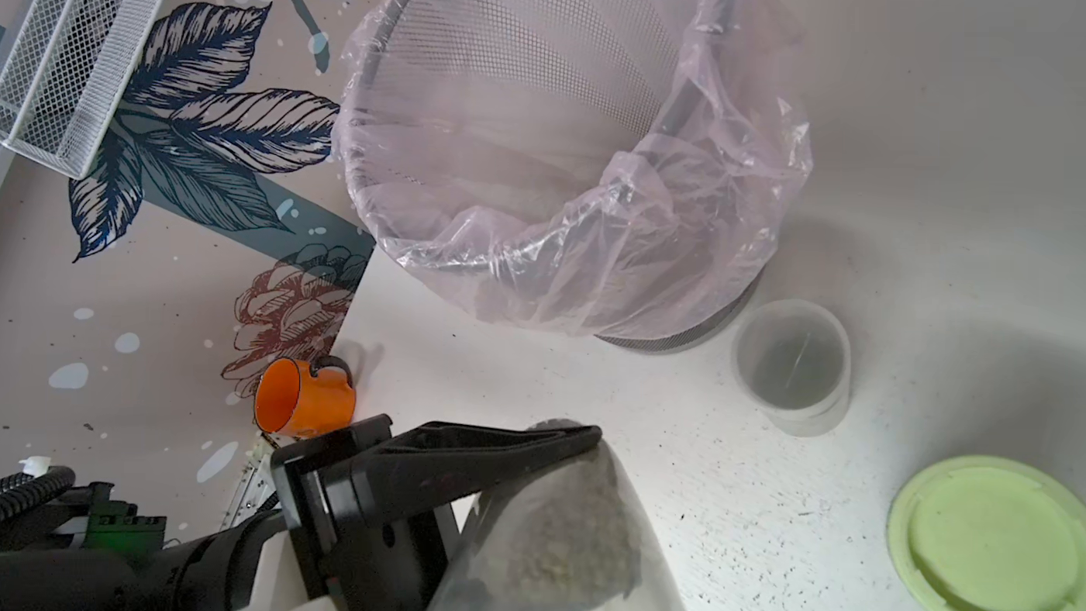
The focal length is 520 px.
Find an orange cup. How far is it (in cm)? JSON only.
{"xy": [301, 397], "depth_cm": 60.8}
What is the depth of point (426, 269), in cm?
27.2
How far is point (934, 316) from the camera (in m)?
0.383
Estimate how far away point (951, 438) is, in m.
0.363
